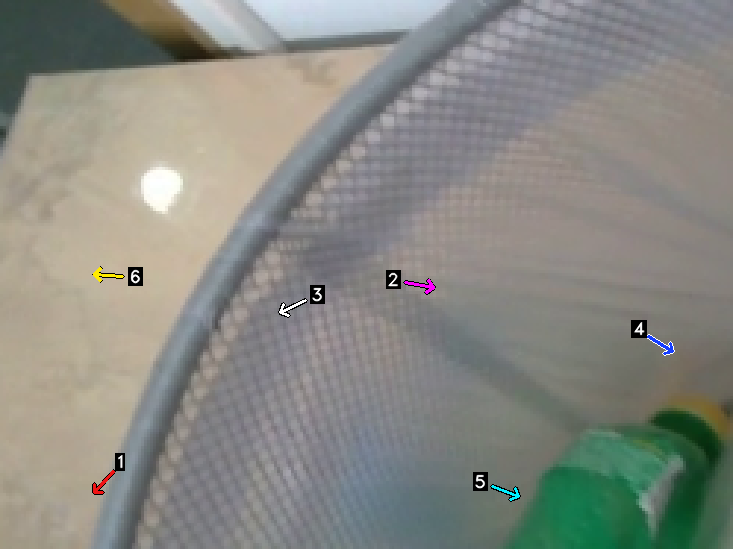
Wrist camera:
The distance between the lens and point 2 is 0.199m.
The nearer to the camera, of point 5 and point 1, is point 5.
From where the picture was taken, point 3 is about 0.177m away.
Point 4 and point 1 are 0.425m apart.
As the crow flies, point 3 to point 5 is 0.130m.
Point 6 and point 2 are 0.495m apart.
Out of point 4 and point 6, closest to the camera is point 4.
